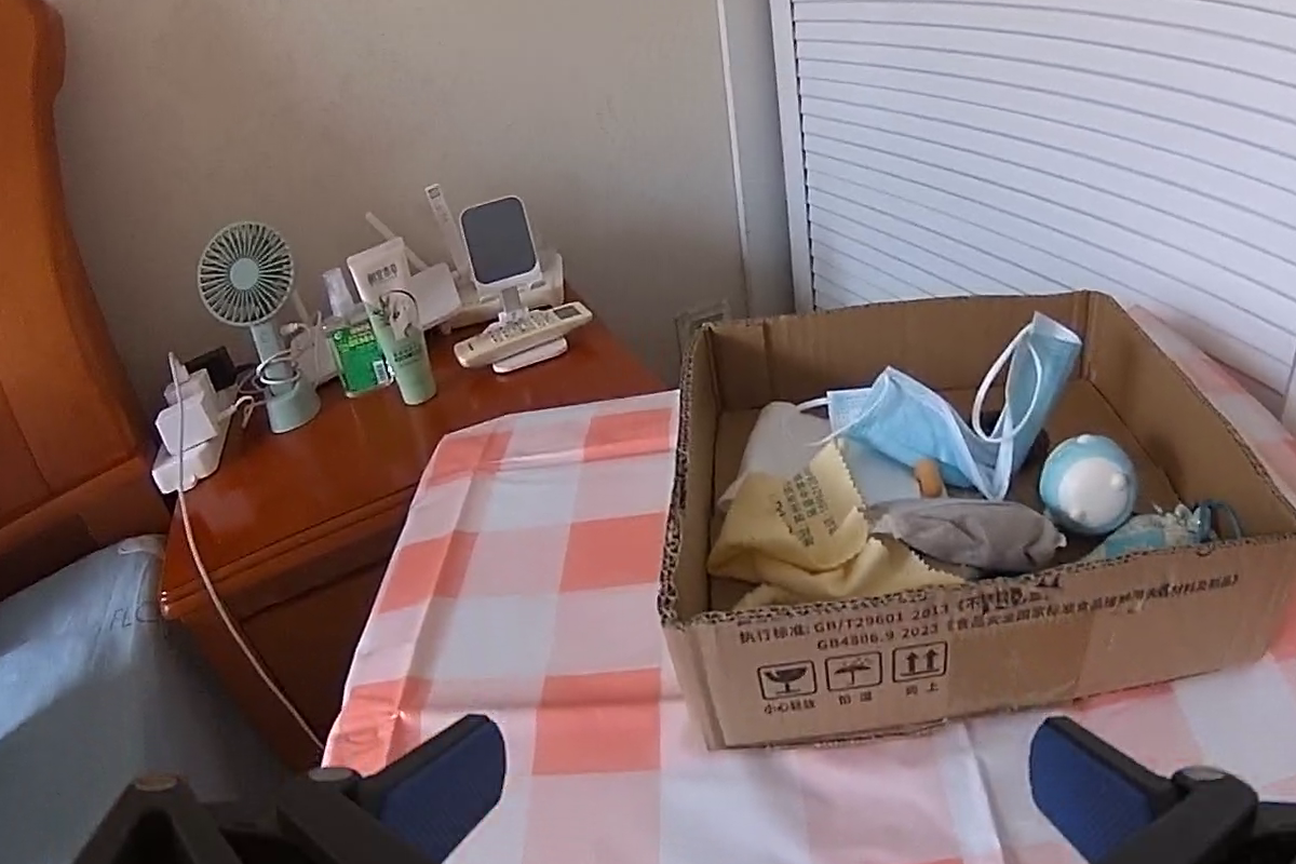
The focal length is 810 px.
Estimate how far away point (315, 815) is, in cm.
7.8
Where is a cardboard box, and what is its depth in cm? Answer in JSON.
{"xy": [994, 660], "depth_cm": 28.9}
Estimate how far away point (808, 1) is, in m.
0.813
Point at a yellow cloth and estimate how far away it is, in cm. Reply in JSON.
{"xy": [799, 530], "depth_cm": 37.2}
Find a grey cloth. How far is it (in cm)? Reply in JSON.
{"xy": [961, 532], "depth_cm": 32.8}
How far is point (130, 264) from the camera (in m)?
0.675
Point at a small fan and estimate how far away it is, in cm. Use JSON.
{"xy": [248, 282], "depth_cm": 62.8}
